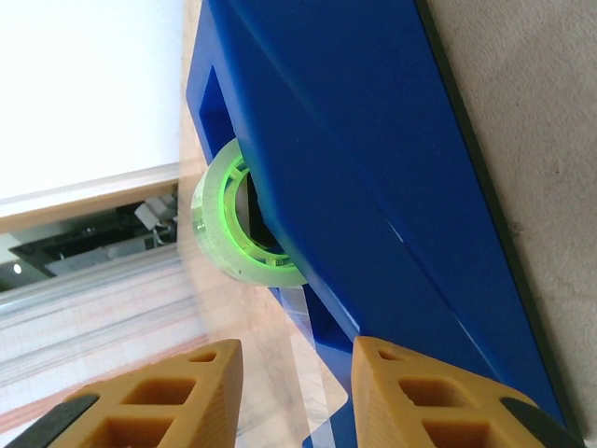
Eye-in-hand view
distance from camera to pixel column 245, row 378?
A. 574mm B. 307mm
A
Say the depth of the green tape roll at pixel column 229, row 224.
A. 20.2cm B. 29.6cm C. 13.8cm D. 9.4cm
D
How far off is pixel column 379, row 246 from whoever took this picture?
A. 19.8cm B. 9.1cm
B
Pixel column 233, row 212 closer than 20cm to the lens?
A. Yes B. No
A
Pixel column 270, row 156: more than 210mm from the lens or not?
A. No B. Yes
A
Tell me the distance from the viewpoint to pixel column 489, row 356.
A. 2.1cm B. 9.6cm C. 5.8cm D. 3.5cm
B
